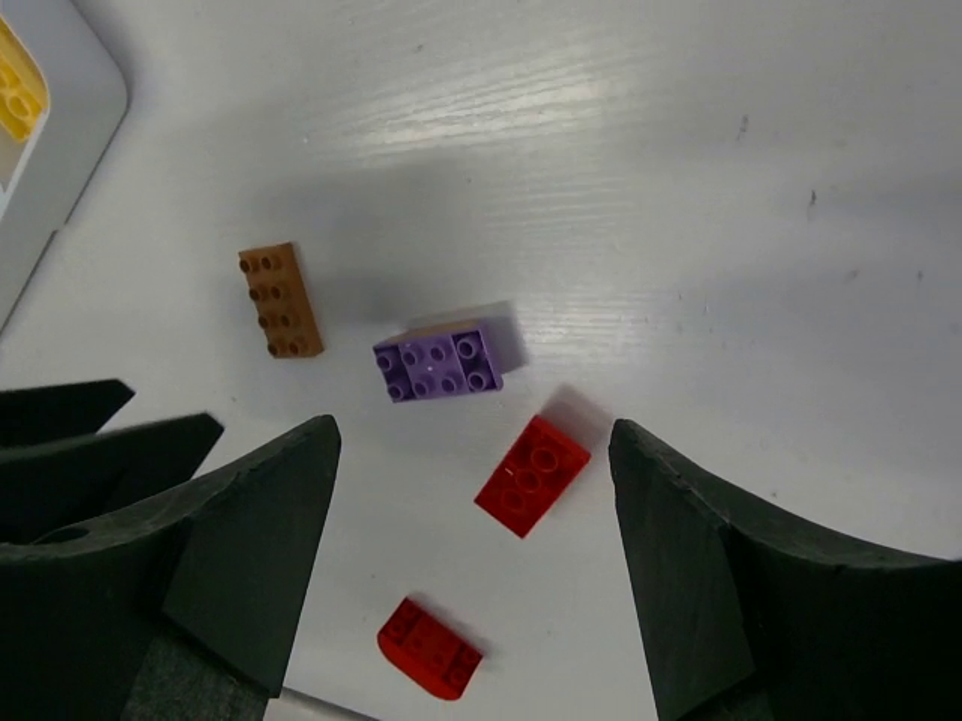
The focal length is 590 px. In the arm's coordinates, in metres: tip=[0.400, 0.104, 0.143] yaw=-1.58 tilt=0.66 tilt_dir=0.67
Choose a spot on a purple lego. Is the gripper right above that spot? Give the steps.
Purple lego: at (436, 361)
Spot straight below the gripper: (609, 304)
Error right in the picture ≈ -0.074 m
Error up in the picture ≈ -0.031 m
Picture right, in the arm's axes = (cos(yaw), sin(yaw)) = (cos(-1.58), sin(-1.58)) = (-0.009, -1.000)
Picture up, in the arm's axes = (-sin(yaw), cos(yaw)) = (1.000, -0.009)
Move = error right · picture right + error up · picture up = -0.074 · (-0.009, -1.000) + (-0.031) · (1.000, -0.009) = (-0.030, 0.074) m
Target = tip + move = (0.400, 0.104) + (-0.030, 0.074) = (0.370, 0.178) m
Length of the move = √((-0.030)² + 0.074²) = 0.080 m
Lined up (within 0.02 m)? 0.080 ≥ 0.02, so no
